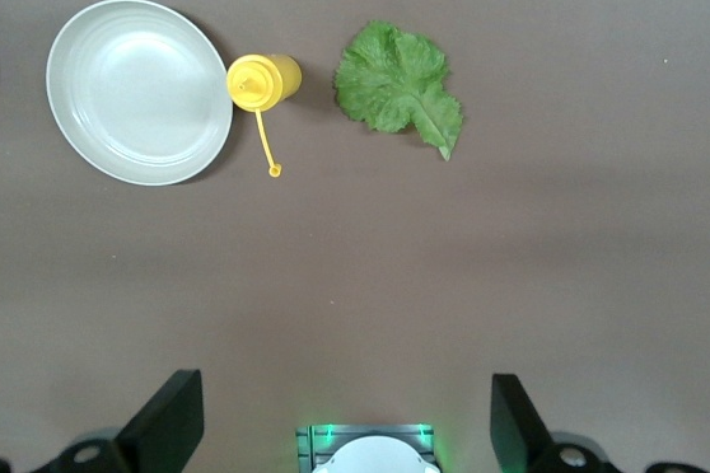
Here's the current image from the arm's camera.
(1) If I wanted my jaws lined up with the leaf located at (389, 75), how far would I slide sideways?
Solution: It's 22 mm to the right.
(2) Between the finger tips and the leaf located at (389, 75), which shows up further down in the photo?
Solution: The finger tips are further down in the photo.
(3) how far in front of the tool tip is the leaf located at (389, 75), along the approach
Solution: It's 395 mm.
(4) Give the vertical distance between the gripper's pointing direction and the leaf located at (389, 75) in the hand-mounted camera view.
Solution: Jog 157 mm up.
